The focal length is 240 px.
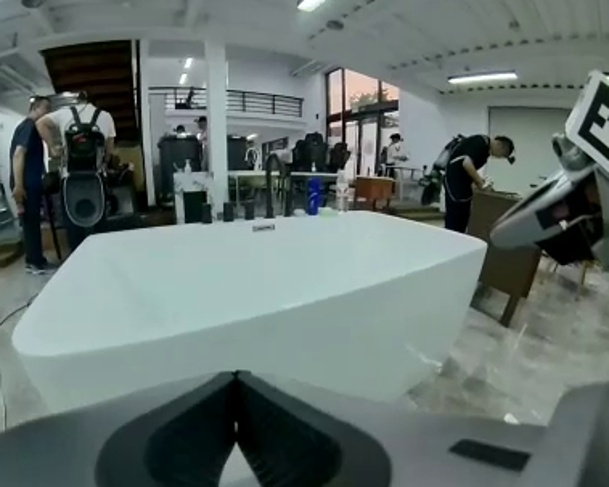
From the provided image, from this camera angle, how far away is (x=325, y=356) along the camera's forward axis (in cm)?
46.5

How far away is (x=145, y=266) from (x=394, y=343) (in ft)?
2.706

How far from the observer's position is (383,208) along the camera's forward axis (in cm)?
429.6

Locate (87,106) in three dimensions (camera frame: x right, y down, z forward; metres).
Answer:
(-1.624, -1.157, 1.267)

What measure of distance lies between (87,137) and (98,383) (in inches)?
74.95

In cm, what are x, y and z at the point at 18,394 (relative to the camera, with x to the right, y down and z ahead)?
(-100.0, 58.5, 38.5)

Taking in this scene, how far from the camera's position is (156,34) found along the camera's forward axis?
1824 millimetres

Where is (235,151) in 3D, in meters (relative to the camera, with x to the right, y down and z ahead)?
(-0.841, -1.201, 2.939)

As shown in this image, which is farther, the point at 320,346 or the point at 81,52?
the point at 81,52

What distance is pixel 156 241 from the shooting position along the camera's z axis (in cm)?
75.8

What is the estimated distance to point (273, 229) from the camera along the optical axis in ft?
3.343

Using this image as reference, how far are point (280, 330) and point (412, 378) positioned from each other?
2.376 ft

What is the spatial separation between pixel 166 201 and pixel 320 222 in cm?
246.6

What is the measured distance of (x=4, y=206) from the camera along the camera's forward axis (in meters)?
1.688

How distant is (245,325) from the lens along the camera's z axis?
0.325m

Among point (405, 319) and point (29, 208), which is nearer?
point (405, 319)

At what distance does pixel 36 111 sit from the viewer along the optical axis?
102.0cm

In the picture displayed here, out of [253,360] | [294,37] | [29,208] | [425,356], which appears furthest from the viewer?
[294,37]

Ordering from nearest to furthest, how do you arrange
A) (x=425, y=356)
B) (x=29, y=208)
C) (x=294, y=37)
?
1. (x=425, y=356)
2. (x=29, y=208)
3. (x=294, y=37)

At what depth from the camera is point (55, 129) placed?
43.09 inches

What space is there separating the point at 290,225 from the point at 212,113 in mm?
2214

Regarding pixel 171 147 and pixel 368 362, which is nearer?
pixel 368 362

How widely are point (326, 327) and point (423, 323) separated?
0.412 metres
